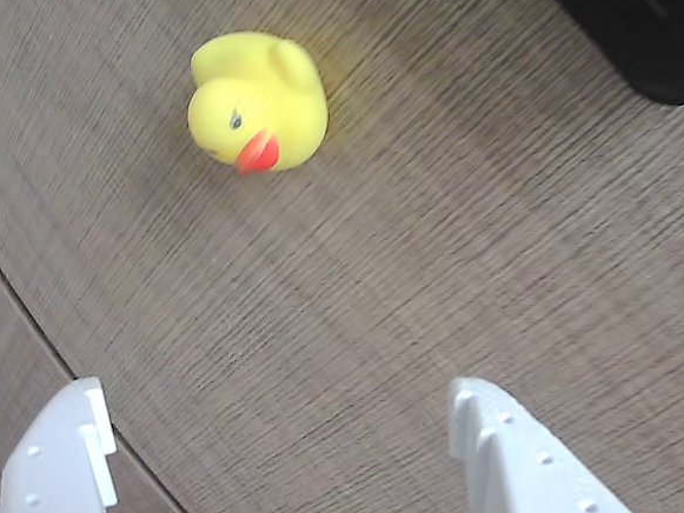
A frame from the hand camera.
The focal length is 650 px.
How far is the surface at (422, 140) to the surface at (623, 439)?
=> 9.3 centimetres.
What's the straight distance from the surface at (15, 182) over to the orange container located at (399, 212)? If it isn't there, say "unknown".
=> unknown
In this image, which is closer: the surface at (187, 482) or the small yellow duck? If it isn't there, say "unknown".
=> The small yellow duck.
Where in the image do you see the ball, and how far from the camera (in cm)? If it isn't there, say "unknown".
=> unknown
